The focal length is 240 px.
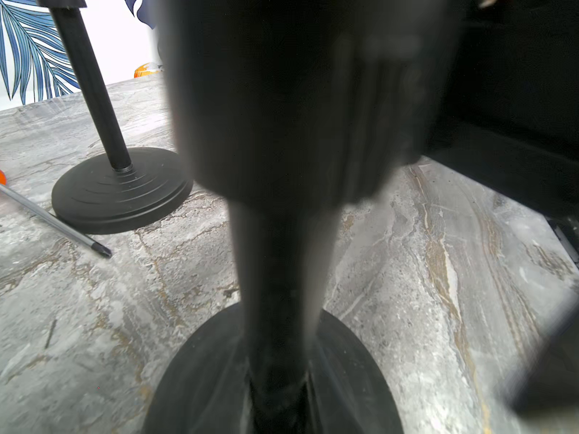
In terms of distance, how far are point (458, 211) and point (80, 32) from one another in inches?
13.06

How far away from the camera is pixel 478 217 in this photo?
239 millimetres

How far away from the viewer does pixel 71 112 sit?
1.142 feet

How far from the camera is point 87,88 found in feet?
0.54

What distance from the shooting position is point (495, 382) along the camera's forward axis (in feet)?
0.45

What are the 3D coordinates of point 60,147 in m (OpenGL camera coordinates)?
(-0.273, 0.078, -0.274)

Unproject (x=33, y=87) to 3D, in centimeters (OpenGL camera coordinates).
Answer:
(-43.8, 20.7, -38.5)

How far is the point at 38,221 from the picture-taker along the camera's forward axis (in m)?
0.19

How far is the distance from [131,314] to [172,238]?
0.06 metres

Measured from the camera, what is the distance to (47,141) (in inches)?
11.05

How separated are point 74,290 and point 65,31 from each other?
15.3 centimetres

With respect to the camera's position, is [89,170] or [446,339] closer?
[446,339]

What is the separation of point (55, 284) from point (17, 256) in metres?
0.04

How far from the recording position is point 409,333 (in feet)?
0.49

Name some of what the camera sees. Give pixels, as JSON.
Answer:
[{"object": "pole", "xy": [279, 281]}]

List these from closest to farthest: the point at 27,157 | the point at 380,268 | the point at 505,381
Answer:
the point at 505,381
the point at 380,268
the point at 27,157

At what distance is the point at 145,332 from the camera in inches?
5.35

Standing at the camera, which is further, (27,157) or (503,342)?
(27,157)
